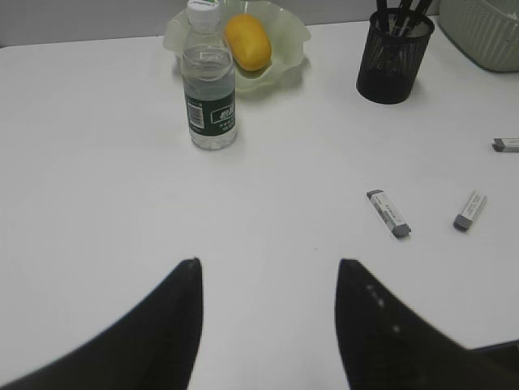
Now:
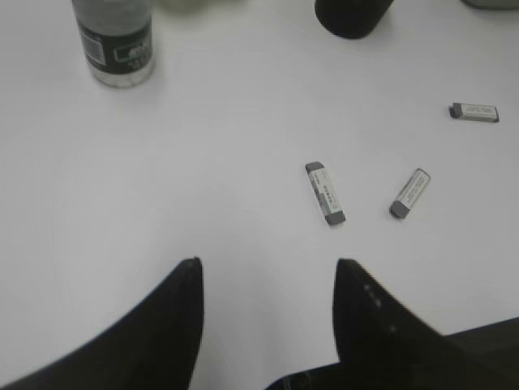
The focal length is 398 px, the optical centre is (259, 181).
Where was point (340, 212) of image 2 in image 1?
[405, 225]
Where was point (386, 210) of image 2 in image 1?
[450, 224]
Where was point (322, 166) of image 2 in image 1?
[382, 191]
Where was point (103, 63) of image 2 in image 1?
[202, 127]
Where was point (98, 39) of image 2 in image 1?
[200, 105]
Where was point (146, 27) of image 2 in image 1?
[232, 95]
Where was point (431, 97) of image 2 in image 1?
[473, 137]
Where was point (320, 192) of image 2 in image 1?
[383, 210]
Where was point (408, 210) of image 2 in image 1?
[470, 221]
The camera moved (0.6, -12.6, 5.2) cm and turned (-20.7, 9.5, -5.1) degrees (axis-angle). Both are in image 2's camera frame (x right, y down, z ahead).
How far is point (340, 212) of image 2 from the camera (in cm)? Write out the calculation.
Same point in image 1: (405, 225)
Lens distortion: small
With the camera's turn undone = (405, 225) rotated by (20.7, -9.5, 5.1) degrees = (338, 90)
Shift in y = 90 − 212 = -122 px
Pixels from centre = 90 − 181 = -91 px
Depth = (focal length × move down − pixels from centre × move ahead) / shift = (398 × (-12.6) − (-91) × 5.2) / (-122) = (-5014.8 − (-473.2)) / (-122) = -4541.6 / (-122) = 37.2 cm
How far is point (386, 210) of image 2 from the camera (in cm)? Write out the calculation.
Same point in image 1: (450, 224)
Lens distortion: small
With the camera's turn undone = (450, 224) rotated by (20.7, -9.5, 5.1) degrees = (379, 93)
Shift in y = 93 − 210 = -117 px
Pixels from centre = 93 − 181 = -88 px
Depth = (focal length × move down − pixels from centre × move ahead) / shift = (398 × (-12.6) − (-88) × 5.2) / (-117) = (-5014.8 − (-457.6)) / (-117) = -4557.2 / (-117) = 39.0 cm
